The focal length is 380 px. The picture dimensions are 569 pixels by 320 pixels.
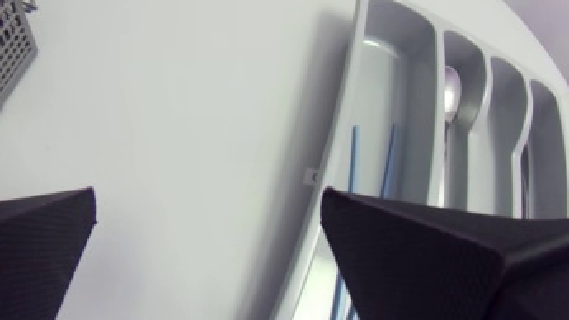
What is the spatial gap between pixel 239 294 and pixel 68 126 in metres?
0.181

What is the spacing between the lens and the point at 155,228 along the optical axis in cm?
24.8

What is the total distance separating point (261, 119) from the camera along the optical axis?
1.001 feet

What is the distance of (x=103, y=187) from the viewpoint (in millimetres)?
247

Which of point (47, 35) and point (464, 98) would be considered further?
point (464, 98)

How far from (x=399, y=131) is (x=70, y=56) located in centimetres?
30.4

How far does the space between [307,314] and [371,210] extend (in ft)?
0.644

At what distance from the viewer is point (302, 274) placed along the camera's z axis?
223 mm

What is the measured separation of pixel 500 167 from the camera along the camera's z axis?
0.351 m

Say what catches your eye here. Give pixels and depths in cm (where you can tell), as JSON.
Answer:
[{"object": "spoon", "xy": [451, 94]}, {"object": "organizer", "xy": [424, 38], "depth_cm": 34.2}]

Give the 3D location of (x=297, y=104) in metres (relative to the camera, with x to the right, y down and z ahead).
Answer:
(0.012, -0.047, 0.320)

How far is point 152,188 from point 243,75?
0.127 meters

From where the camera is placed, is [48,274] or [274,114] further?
[274,114]

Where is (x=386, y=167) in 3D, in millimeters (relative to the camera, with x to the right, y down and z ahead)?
(89, 8, 319)

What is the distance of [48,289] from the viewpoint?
0.225 ft

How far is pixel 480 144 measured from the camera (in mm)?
362

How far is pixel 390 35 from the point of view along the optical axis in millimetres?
363

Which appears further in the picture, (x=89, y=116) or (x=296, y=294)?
(x=89, y=116)
